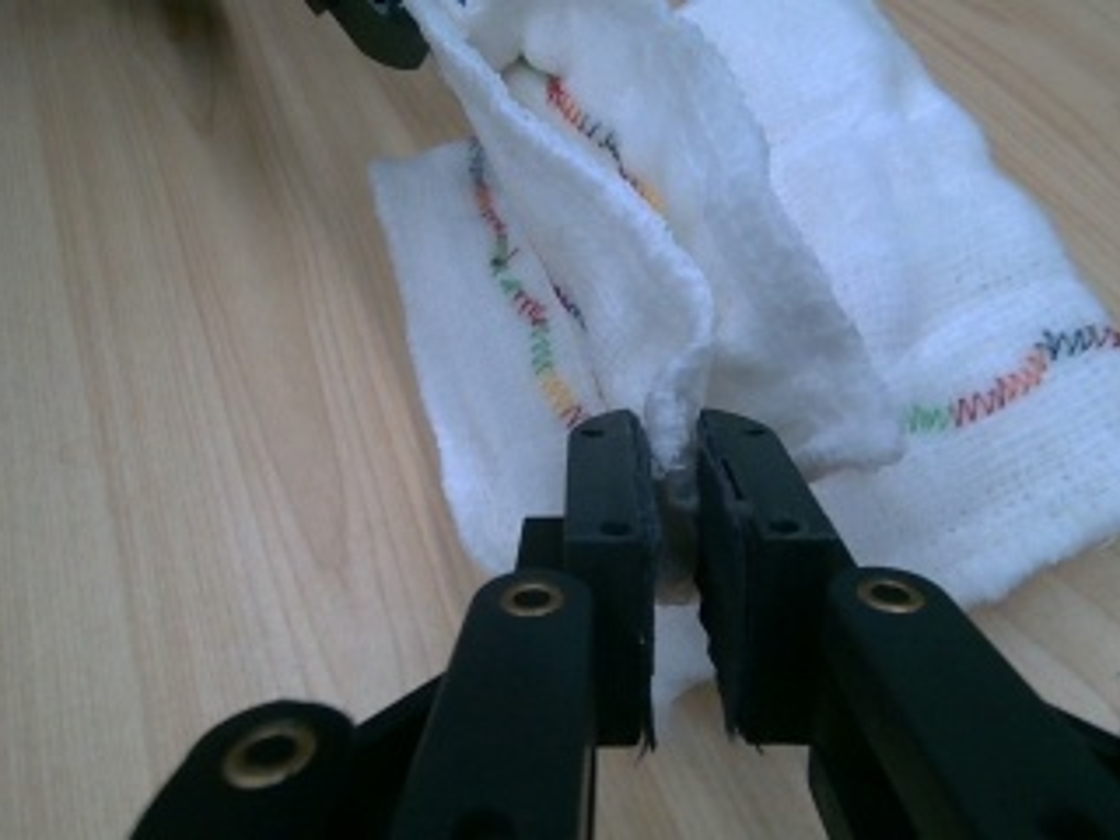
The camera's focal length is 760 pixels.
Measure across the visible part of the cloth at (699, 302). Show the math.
True size ≈ 13.7 cm
Endpoints: (407, 302), (1097, 302)
Size in the image = 1097 - 407 = 690 px
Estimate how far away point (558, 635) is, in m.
0.063
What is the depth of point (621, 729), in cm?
7.4
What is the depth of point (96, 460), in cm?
15.9
